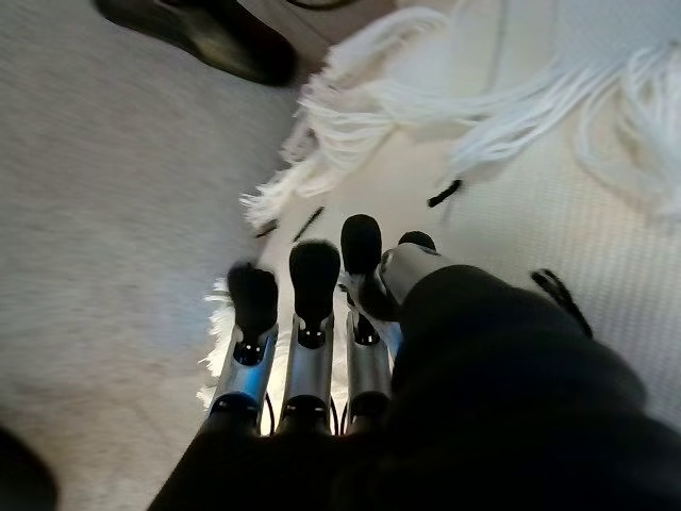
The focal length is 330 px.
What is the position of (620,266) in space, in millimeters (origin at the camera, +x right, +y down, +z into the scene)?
(105, 3, 121)

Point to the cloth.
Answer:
[596, 245]

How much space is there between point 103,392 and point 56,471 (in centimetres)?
6.2

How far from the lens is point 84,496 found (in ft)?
0.83

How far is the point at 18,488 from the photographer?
237 mm

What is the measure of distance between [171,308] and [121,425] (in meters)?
0.10

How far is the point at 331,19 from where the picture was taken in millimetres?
460

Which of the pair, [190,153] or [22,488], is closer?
[22,488]

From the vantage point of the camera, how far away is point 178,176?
33.2cm

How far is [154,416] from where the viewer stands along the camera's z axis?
281 millimetres

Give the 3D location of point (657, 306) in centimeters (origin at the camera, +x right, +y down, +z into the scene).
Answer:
(11.0, 1.6, 11.2)

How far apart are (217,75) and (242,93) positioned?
0.03 metres

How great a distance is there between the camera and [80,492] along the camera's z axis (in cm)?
25.2

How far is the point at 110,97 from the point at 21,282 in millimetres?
189

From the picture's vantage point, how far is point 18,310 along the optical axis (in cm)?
26.2

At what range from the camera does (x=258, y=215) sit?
35.4 centimetres
